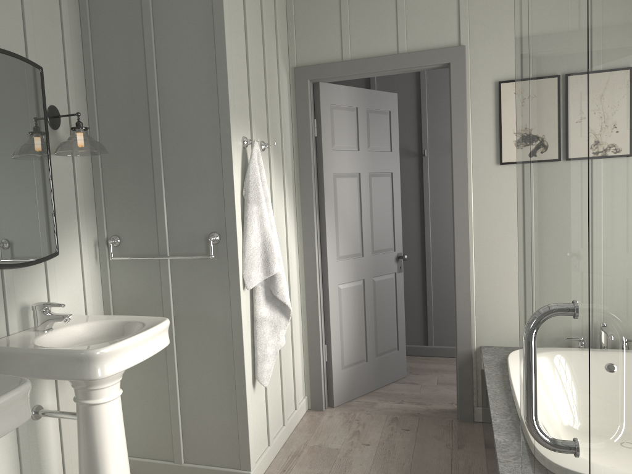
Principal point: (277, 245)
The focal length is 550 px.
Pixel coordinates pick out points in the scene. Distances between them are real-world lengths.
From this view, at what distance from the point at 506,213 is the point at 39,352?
2510 millimetres

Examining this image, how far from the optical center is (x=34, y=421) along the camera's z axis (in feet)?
7.61

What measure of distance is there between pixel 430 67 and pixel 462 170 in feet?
2.06

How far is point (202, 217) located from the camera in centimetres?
258

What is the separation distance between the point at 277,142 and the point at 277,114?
0.54 feet

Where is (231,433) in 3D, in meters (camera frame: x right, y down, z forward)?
(-0.23, 0.91, 2.64)

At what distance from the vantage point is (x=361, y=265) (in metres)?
3.73

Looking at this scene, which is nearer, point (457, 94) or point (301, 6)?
point (457, 94)

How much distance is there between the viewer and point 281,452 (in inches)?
118

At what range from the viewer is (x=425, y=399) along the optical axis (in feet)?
12.0

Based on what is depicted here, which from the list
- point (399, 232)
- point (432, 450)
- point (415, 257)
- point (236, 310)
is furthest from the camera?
point (415, 257)

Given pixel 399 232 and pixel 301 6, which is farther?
pixel 399 232

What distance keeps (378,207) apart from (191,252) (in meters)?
1.69

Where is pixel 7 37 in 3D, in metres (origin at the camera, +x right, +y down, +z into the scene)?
(-1.10, -0.85, 2.23)

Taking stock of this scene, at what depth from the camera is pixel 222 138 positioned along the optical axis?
2.50m

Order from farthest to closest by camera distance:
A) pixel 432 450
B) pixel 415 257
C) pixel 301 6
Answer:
pixel 415 257
pixel 301 6
pixel 432 450

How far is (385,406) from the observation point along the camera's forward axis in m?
3.57

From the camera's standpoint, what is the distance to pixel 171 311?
105 inches

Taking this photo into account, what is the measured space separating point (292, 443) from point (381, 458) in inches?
20.4

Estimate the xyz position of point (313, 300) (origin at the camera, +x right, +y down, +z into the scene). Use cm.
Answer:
(23, 35, 349)

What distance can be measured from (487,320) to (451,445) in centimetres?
74

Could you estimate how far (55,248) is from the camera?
96.2 inches

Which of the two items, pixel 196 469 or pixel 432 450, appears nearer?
pixel 196 469
